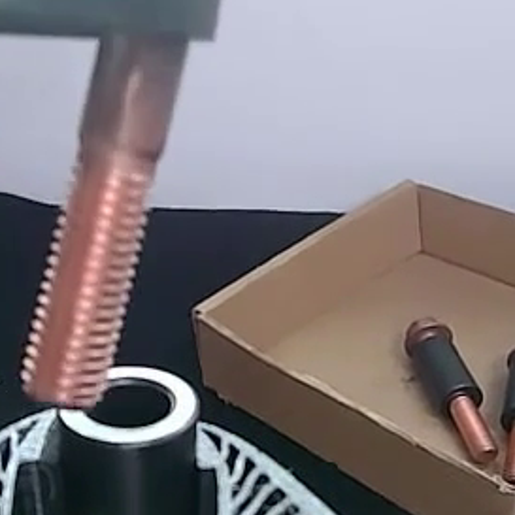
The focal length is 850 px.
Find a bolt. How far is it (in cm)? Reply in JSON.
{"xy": [440, 366], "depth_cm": 35.4}
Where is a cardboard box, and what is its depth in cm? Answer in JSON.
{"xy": [300, 340], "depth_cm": 41.0}
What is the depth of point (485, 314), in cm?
40.7
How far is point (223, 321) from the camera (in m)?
0.383
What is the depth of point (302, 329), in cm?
41.7
